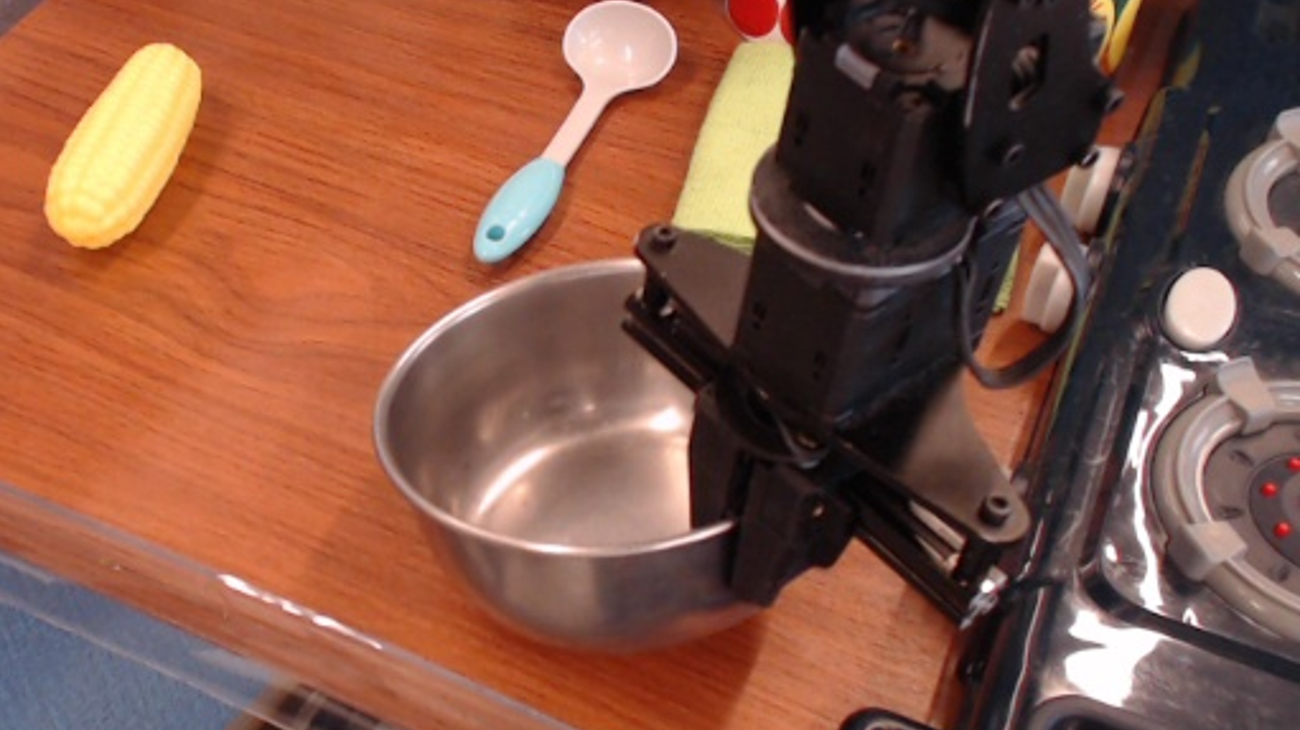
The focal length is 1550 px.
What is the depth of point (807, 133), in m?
0.27
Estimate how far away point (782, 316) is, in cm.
29.4
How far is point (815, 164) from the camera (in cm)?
26.9
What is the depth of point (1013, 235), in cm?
29.5
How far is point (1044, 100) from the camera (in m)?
0.25
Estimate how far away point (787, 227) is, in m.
0.27
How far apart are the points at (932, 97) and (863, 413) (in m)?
0.08
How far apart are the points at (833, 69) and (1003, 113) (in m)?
0.03
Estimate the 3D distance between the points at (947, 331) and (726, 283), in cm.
4.7
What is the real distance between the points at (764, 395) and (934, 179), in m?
0.06
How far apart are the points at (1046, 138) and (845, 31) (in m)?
0.04
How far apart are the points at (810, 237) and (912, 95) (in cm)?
3.5
